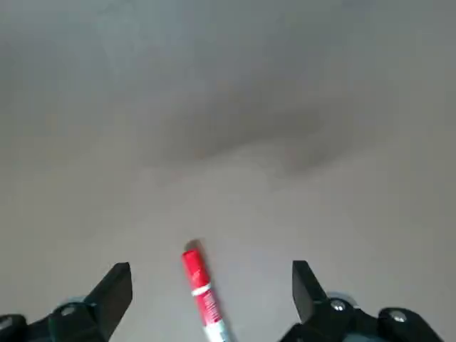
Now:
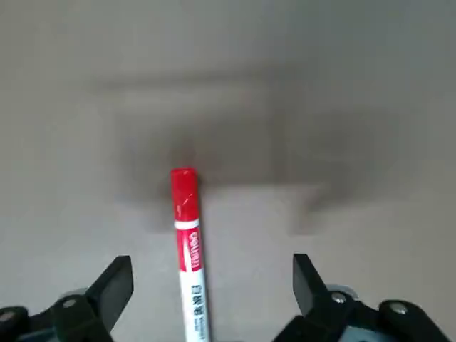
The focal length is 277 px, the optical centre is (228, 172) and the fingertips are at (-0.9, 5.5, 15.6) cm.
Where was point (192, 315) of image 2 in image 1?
out of view
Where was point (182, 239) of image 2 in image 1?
[200, 302]
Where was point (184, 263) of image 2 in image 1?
[206, 320]
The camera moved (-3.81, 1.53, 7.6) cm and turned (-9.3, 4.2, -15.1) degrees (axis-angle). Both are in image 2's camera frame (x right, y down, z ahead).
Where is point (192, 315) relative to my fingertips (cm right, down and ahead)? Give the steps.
In image 1: out of view, so can't triangulate
Depth by eye ~ 17.5 cm
Right of the camera ~ -2.4 cm
Down from the camera ~ 9.2 cm
Offset = (right, down, depth) - fingertips = (-2.4, 9.2, 17.5) - (-0.9, 5.5, 15.6) = (-1.5, 3.7, 1.9) cm
Between the fingers? no
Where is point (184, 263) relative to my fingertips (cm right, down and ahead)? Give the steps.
In image 1: (206, 320)
Lens distortion: small, but there's too little parallax to triangulate reliably
Depth by eye ~ 16.9 cm
Right of the camera = (x - centre x) * depth / focal length = (184 - 228) * 16.9 / 277 = -2.7 cm
Down from the camera = (y - centre y) * depth / focal length = (263 - 172) * 16.9 / 277 = 5.6 cm
Offset = (right, down, depth) - fingertips = (-2.7, 5.6, 16.9) - (-0.9, 5.5, 15.6) = (-1.8, 0.1, 1.3) cm
Between the fingers? maybe
